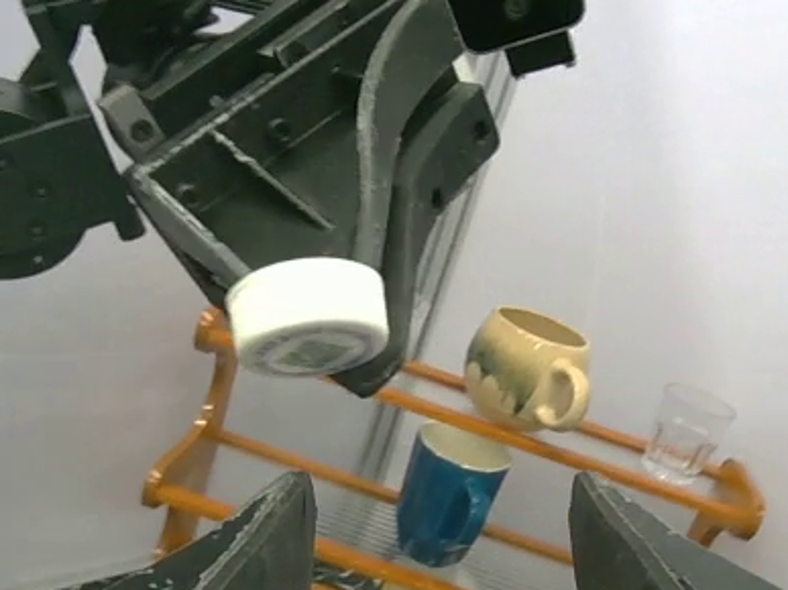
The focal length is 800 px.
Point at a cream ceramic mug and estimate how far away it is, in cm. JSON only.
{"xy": [522, 365], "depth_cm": 63.6}
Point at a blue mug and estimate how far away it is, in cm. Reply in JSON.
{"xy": [436, 485], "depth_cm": 64.8}
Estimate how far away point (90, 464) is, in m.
0.784
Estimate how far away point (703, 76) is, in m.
0.768
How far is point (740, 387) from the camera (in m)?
0.769
